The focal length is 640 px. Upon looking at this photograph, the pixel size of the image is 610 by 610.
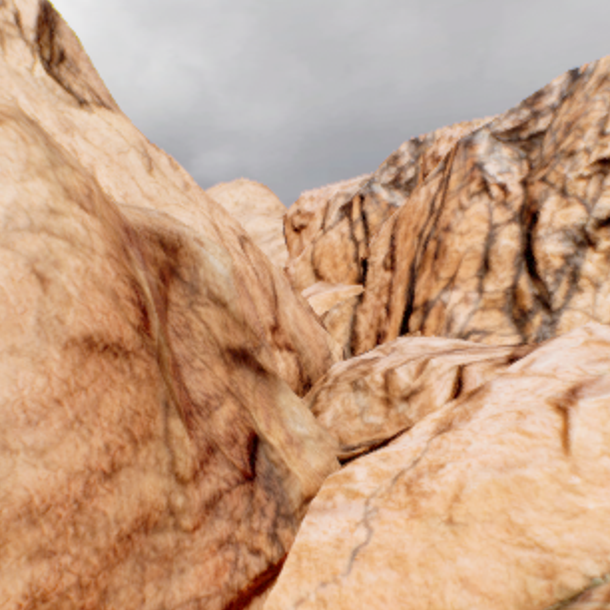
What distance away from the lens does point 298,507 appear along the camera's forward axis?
907 cm

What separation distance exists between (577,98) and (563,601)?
21.8m

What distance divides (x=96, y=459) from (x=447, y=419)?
550 centimetres

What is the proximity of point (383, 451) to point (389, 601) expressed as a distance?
2667 millimetres

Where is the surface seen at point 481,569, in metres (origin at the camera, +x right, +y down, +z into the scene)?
(2.13, 3.20, 7.33)

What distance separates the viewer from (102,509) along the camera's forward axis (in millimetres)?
6272

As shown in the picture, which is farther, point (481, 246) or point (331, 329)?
point (331, 329)

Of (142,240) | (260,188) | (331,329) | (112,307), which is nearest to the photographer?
(112,307)

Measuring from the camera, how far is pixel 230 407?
8.87 m

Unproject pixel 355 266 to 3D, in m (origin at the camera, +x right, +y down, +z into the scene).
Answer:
(3.32, -2.29, 40.61)

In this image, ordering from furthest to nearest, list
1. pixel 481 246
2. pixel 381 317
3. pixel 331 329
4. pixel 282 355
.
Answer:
1. pixel 331 329
2. pixel 381 317
3. pixel 481 246
4. pixel 282 355

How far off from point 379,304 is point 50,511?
25.7 m

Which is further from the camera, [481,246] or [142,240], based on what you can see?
[481,246]

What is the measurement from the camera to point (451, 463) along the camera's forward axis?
8.58 metres

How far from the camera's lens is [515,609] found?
272 inches

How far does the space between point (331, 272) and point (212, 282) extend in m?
32.3

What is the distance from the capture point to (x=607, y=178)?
2018cm

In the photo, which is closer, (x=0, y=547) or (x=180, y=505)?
(x=0, y=547)

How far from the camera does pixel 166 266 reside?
958cm

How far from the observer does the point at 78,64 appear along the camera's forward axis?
15.7 metres

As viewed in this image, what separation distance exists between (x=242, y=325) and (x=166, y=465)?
4.28 meters

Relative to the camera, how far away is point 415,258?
89.9 feet

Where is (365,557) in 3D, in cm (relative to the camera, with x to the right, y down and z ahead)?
(81, 331, 803)
